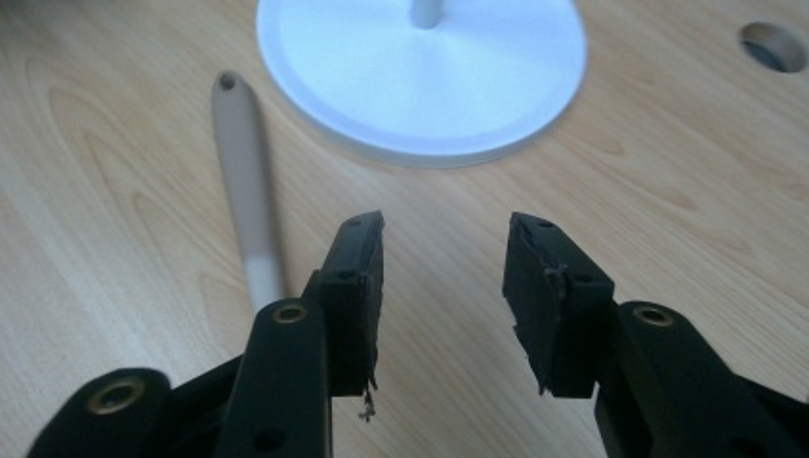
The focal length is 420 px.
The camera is 196 mm above the work surface.
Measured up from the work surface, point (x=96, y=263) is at 0 mm.
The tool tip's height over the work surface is 90 mm.
